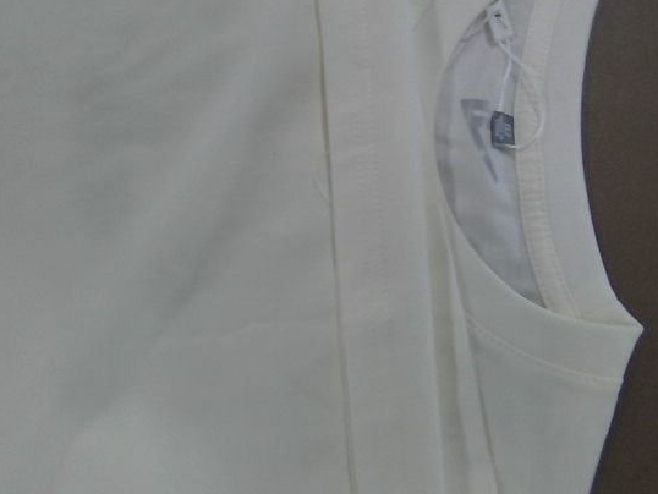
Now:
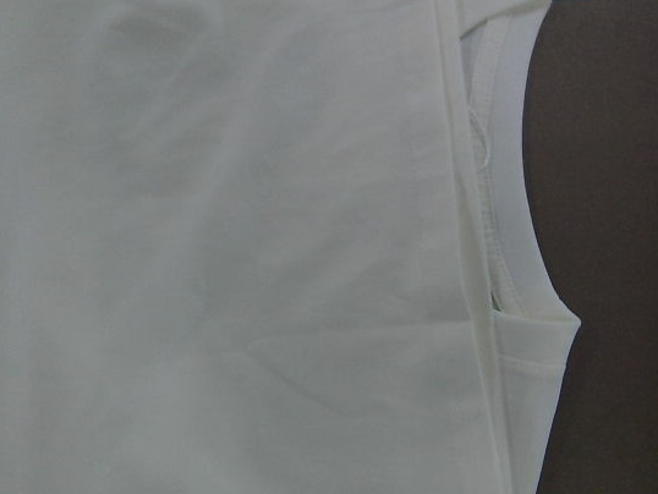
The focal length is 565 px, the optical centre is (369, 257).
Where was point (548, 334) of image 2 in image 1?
[603, 339]
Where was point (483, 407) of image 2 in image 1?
[522, 423]
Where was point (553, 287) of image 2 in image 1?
[611, 286]
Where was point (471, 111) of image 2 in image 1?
[523, 72]
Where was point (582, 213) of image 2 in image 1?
[648, 199]
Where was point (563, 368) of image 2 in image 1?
[619, 381]
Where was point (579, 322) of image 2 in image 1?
[641, 328]
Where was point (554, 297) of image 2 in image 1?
[611, 298]
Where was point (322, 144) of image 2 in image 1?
[343, 100]
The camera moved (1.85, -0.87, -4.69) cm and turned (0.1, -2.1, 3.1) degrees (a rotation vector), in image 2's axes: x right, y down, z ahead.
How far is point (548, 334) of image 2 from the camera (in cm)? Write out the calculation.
Same point in image 1: (603, 339)
Lens distortion: small
With the camera's turn undone = (603, 339) rotated by (-0.1, 2.1, -3.1) degrees = (632, 328)
Shift in x = 632 - 548 = 84 px
Pixels from centre = 632 - 369 = 263 px
Depth = (focal length × move right - pixels from centre × move ahead) / shift = (565 × 1.85 - 263 × (-4.69)) / 84 = (1045.25 - (-1233.47)) / 84 = 2278.72 / 84 = 27.1 cm
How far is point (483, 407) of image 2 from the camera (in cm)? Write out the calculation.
Same point in image 1: (522, 423)
Lens distortion: small
With the camera's turn undone = (522, 423) rotated by (-0.1, 2.1, -3.1) degrees = (553, 417)
Shift in x = 553 - 483 = 70 px
Pixels from centre = 553 - 369 = 184 px
Depth = (focal length × move right - pixels from centre × move ahead) / shift = (565 × 1.85 - 184 × (-4.69)) / 70 = (1045.25 - (-862.96)) / 70 = 1908.21 / 70 = 27.3 cm
